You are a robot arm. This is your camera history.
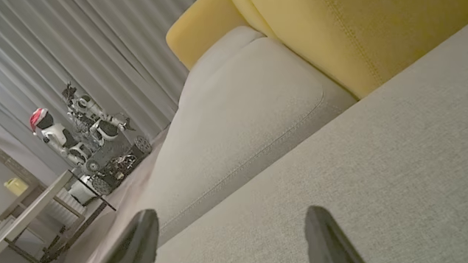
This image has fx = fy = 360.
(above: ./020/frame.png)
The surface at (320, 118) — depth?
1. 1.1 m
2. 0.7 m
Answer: 2. 0.7 m
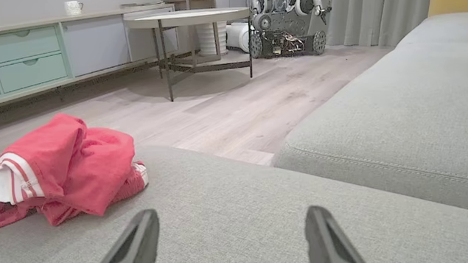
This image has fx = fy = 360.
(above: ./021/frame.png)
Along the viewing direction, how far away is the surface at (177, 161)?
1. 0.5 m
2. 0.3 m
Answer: 1. 0.5 m
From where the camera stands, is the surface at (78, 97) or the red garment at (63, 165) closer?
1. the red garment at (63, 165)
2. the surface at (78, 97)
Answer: 1. the red garment at (63, 165)
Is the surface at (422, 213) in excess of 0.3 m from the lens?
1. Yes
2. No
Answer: 1. Yes
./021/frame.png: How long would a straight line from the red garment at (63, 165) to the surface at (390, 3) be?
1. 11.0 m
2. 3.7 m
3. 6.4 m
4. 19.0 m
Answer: 2. 3.7 m
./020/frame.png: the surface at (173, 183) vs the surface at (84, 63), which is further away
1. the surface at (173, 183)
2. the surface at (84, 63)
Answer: 2. the surface at (84, 63)
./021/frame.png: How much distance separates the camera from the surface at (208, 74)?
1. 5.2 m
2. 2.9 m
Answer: 2. 2.9 m
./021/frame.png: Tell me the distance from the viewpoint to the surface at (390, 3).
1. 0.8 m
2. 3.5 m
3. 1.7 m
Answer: 2. 3.5 m
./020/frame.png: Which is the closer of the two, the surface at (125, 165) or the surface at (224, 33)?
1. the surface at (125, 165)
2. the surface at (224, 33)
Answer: 2. the surface at (224, 33)
